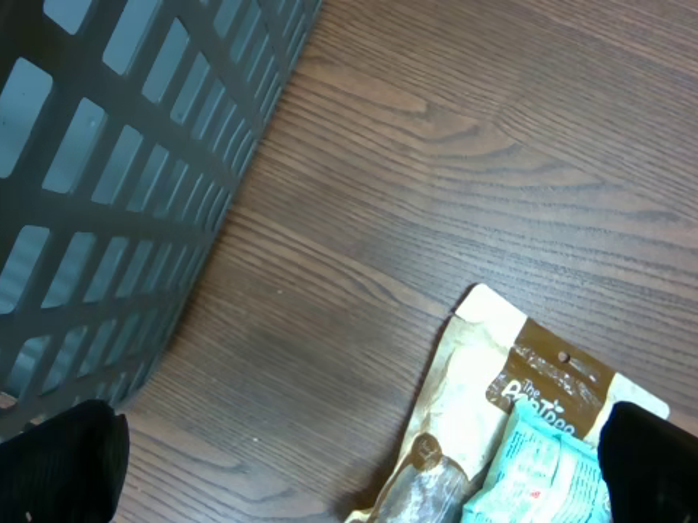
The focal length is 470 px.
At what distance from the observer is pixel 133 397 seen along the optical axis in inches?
11.85

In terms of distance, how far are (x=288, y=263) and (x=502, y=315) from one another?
0.151m

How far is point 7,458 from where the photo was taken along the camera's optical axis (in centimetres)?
6.8

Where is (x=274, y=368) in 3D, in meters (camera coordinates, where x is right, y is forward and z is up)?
(-0.053, 0.331, -0.075)

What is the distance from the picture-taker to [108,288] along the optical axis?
19.7 cm

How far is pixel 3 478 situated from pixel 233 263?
274 millimetres

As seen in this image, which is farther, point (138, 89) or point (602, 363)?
point (602, 363)

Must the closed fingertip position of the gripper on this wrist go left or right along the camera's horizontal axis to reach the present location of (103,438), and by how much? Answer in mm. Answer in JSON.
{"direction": "left", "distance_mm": 45}

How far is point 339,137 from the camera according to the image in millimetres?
334

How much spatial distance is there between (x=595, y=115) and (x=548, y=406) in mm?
200

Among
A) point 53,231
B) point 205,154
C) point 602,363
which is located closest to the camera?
point 53,231

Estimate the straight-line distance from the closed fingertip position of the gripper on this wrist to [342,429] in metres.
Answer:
0.246

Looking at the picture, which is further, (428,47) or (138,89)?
(428,47)

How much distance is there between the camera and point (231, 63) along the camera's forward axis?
0.700 feet

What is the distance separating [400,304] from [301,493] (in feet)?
0.488

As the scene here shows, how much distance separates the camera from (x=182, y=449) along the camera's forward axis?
0.333 metres

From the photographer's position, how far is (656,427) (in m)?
0.079

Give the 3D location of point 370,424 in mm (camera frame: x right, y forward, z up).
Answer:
(14, 326, -113)

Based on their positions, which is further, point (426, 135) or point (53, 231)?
point (426, 135)

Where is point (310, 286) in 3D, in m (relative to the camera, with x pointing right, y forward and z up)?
(-0.027, 0.332, -0.018)

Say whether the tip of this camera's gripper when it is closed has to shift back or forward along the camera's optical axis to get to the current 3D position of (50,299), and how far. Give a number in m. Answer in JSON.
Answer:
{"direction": "forward", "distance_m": 0.062}

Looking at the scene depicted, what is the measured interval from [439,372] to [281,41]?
22.5 centimetres

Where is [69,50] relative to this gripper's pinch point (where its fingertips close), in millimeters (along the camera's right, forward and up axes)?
(-67, 19, 86)

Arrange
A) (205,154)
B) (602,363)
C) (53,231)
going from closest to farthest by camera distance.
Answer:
(53,231)
(205,154)
(602,363)

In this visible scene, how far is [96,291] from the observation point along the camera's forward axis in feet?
0.622

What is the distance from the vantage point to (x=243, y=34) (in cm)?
21.1

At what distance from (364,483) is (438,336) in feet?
0.373
